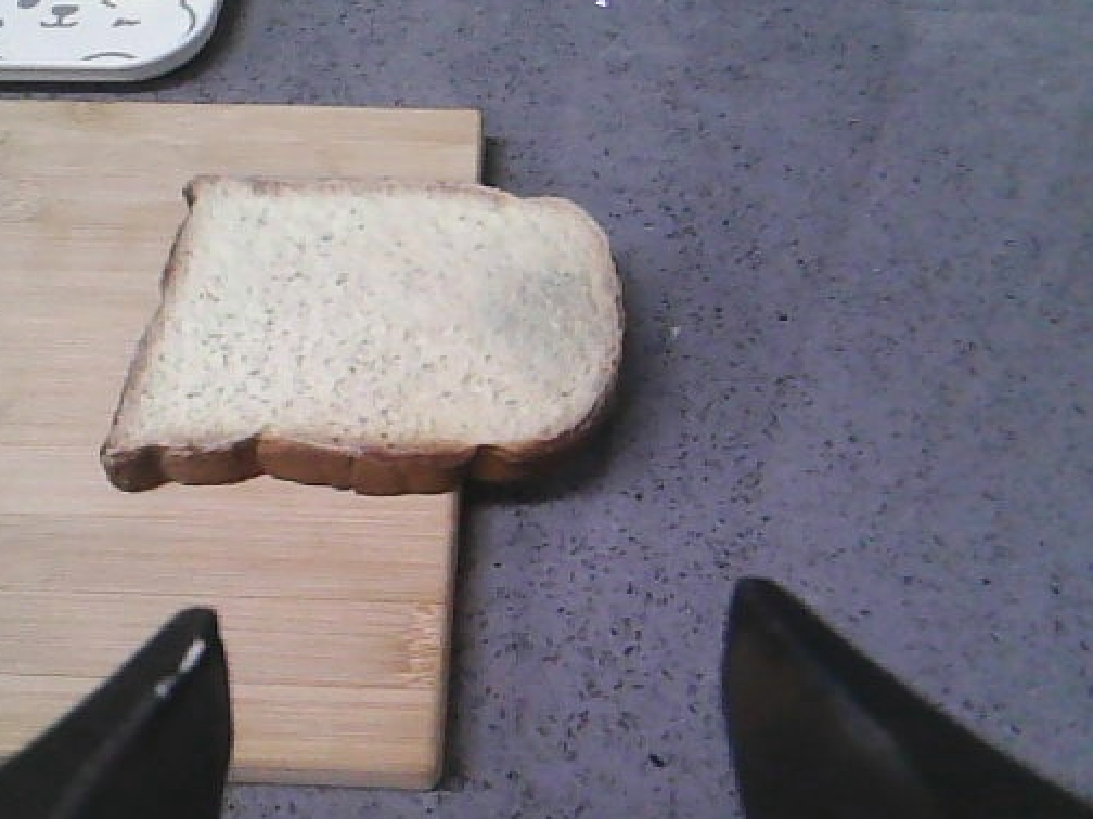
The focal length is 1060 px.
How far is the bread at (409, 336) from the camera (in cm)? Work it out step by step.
True size: about 13.6 cm
Opposite edges: (146, 332), (621, 341)
Size in pixels = sqrt((621 - 146)^2 + (341 - 332)^2) = 475 px
Depth = focal length * true size / size in pixels = 1060 * 13.6 / 475 = 30.3 cm
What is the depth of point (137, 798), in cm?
8.5
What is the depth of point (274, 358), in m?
0.301
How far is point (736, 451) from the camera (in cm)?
31.7
